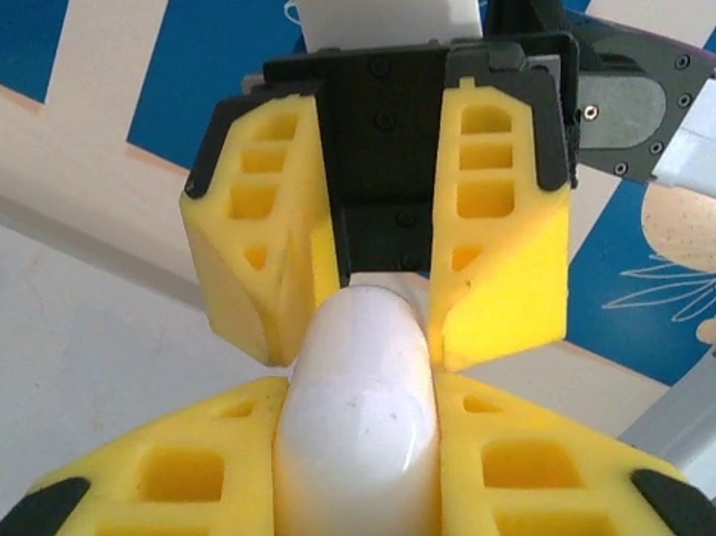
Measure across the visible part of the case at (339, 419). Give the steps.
True span ≈ 1.9 cm
Edge pixels: (279, 419), (437, 419)
Span in the image = 437 - 279 = 158 px
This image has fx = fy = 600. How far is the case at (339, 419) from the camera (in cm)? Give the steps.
Distance from the camera = focal length * true span / span in the image = 600 * 1.9 / 158 = 7.2 cm
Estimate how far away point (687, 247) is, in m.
0.673
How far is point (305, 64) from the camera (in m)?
0.159
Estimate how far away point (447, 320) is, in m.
0.096
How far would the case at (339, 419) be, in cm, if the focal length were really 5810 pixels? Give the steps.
Distance from the camera = focal length * true span / span in the image = 5810 * 1.9 / 158 = 69.9 cm
